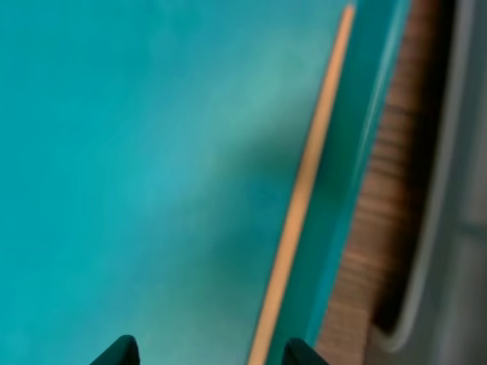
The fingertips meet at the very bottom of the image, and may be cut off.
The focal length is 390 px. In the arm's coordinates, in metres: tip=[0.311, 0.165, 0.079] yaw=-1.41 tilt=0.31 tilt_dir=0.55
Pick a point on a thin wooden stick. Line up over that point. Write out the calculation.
Thin wooden stick: pixel (315, 140)
Where the gripper would land: (231, 271)
Error right in the image ≈ 0.032 m
Error up in the image ≈ 0.057 m
Image right, in the arm's axes = (cos(yaw), sin(yaw)) = (cos(-1.41), sin(-1.41)) = (0.160, -0.987)
Image up, in the arm's axes = (-sin(yaw), cos(yaw)) = (0.987, 0.160)
Move = error right * image right + error up * image up = 0.032 * (0.160, -0.987) + 0.057 * (0.987, 0.160) = (0.061, -0.022) m
Target = tip + move = (0.311, 0.165) + (0.061, -0.022) = (0.372, 0.143) m
Length of the move = sqrt(0.061^2 + (-0.022)^2) = 0.065 m
Lined up already (within 0.02 m)? 0.065 >= 0.02, so no
